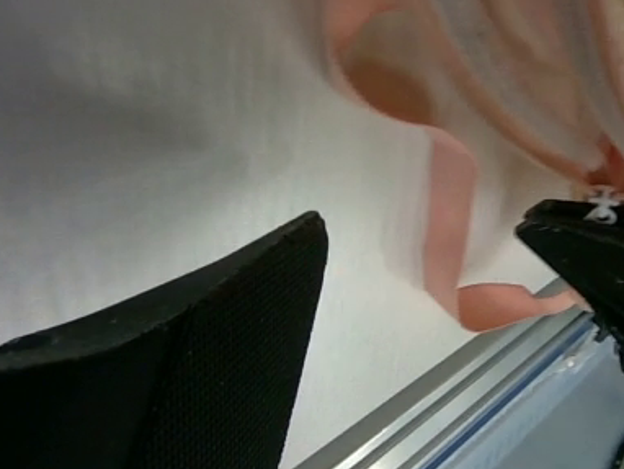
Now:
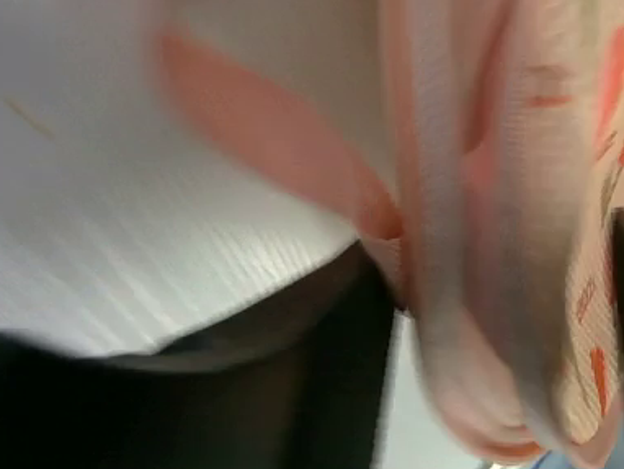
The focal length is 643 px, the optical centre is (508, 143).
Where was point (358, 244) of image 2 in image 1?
on the gripper
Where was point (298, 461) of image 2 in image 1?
on the gripper
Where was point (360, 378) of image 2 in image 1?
on the gripper
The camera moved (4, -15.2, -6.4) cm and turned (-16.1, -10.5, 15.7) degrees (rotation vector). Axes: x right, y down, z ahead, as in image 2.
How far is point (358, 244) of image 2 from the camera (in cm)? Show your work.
Match in image 1: it moves with the camera, so can't triangulate
Depth ≈ 12.3 cm
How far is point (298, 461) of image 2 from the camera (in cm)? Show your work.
Match in image 1: it moves with the camera, so can't triangulate
Depth ≈ 7.8 cm
